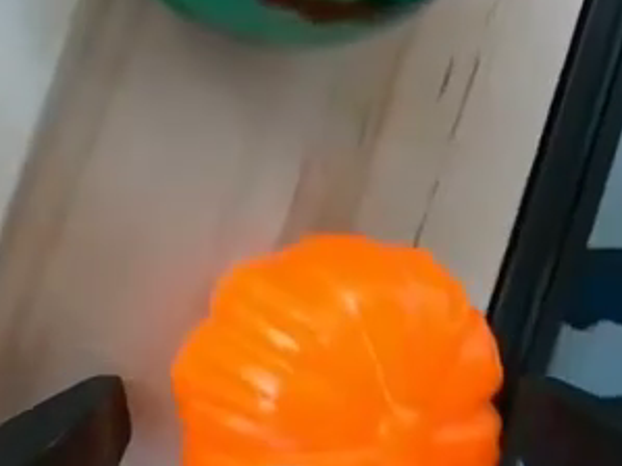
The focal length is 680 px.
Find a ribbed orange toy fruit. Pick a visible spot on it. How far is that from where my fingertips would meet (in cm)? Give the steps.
Where the fingertips would meet: at (334, 409), depth: about 11.0 cm
Ribbed orange toy fruit: at (338, 367), depth: about 9.1 cm
Ahead = object depth - fingertip depth = 9.1 - 11.0 = -1.9 cm
Right of the fingertips: about -0.1 cm
Down from the fingertips: about -0.9 cm
Total distance = sqrt(ahead^2 + right^2 + down^2) = sqrt((-1.9)^2 + (-0.1)^2 + (-0.9)^2) = 2.1 cm
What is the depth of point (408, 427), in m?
0.092
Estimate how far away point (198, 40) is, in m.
0.103
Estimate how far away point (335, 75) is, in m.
0.113
